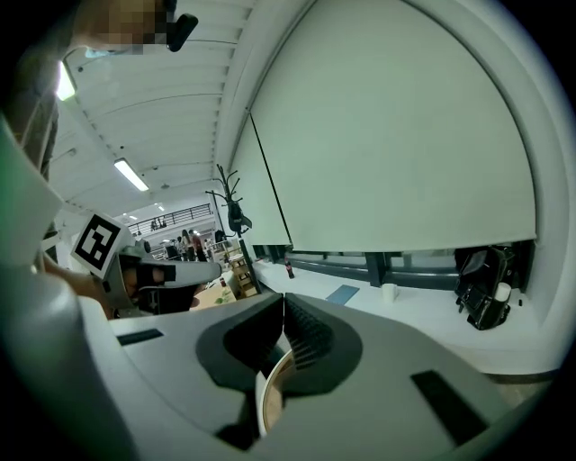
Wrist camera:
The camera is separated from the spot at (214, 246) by 390 centimeters.
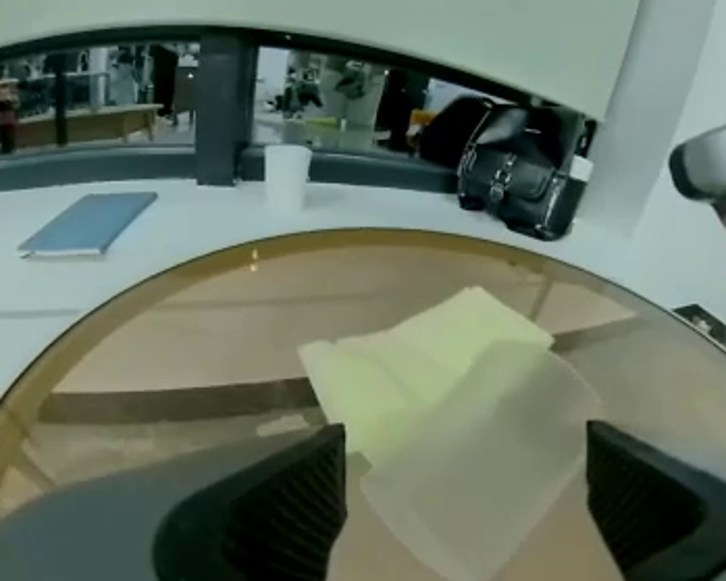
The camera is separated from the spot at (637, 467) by 5 centimeters.
